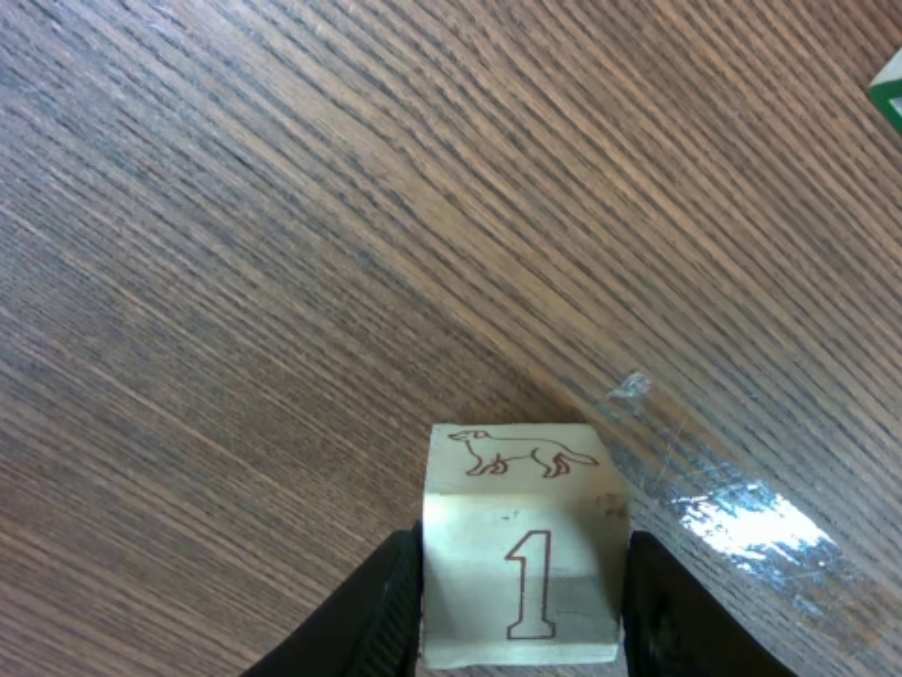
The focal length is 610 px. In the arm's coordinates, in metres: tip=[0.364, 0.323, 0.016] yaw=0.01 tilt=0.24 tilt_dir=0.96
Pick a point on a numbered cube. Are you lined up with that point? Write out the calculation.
Numbered cube: pixel (523, 518)
Going straight down, the gripper lands at: (523, 560)
Offset right in the image ≈ -0.001 m
Offset up in the image ≈ 0.011 m
Image right, in the arm's axes = (cos(yaw), sin(yaw)) = (cos(0.01), sin(0.01)) = (1.000, 0.010)
Image up, in the arm's axes = (-sin(yaw), cos(yaw)) = (-0.010, 1.000)
Move = offset right × image right + offset up × image up = -0.001 × (1.000, 0.010) + 0.011 × (-0.010, 1.000) = (-0.001, 0.011) m
New position = tip + move = (0.364, 0.323) + (-0.001, 0.011) = (0.363, 0.334) m
Distance to move = √((-0.001)² + 0.011²) = 0.011 m
Lined up (within 0.02 m)? 0.011 < 0.02, so yes
